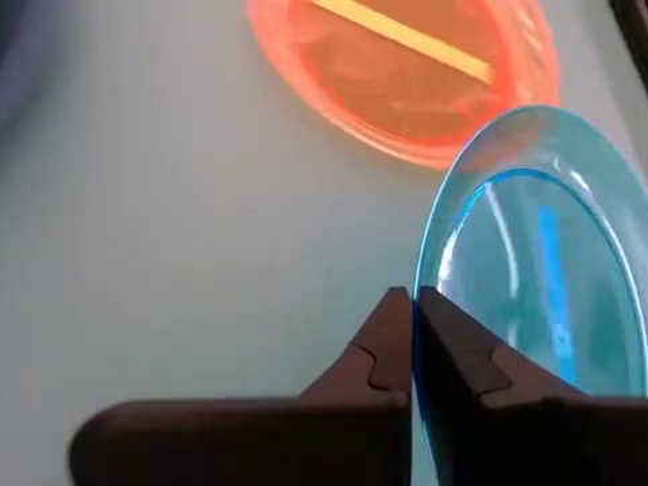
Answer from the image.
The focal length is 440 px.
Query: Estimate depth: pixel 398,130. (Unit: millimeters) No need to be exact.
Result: 193
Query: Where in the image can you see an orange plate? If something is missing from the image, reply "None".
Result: 405,68
